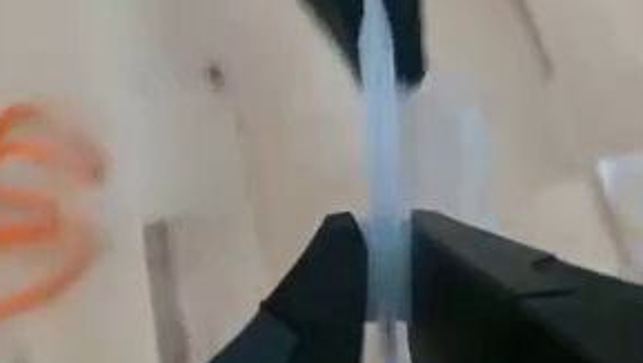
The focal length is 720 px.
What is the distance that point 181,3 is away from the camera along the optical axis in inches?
12.23

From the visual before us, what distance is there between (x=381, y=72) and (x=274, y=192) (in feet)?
0.561

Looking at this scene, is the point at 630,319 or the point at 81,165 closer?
the point at 630,319

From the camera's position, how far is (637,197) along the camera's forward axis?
28.8cm

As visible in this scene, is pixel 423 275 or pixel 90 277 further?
pixel 90 277

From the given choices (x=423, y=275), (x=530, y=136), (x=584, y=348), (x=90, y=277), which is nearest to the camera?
(x=584, y=348)

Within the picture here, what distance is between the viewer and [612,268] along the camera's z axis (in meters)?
0.279

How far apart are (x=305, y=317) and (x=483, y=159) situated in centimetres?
22.9

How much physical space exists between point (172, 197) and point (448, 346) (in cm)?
22.6

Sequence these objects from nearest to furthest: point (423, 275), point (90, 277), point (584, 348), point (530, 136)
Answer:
point (584, 348) → point (423, 275) → point (90, 277) → point (530, 136)

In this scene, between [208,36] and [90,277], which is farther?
[208,36]

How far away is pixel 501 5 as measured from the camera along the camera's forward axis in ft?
1.032

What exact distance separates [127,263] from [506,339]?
22.4 centimetres

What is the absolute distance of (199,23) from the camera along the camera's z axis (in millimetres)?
308

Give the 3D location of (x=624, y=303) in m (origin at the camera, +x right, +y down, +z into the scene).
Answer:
(0.027, 0.011, 0.067)

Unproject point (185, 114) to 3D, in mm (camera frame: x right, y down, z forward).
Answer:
(-56, -28, 294)

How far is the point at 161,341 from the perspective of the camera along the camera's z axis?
26.6 centimetres

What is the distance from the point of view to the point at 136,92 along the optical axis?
297mm

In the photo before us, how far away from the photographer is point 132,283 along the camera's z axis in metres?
0.272

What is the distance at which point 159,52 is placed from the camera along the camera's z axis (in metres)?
0.303

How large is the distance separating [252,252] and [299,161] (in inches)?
1.61

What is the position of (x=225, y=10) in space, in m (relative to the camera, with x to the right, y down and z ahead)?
(-0.042, -0.075, 0.310)

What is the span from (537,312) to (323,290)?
0.081 feet
